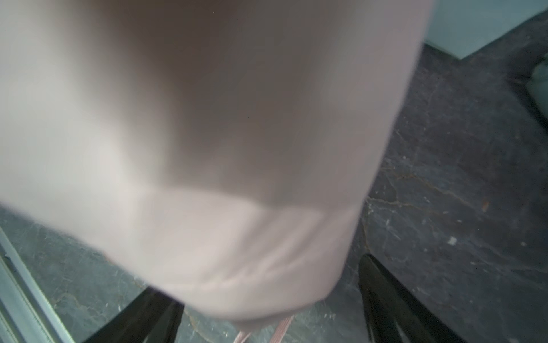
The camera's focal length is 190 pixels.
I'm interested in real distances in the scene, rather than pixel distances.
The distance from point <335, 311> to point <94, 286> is 18 centimeters.
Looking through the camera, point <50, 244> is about 16 centimeters away.
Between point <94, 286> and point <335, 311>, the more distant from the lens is point <94, 286>.
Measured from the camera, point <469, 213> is 10 centimeters away.
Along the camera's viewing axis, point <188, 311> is 13 centimeters out.
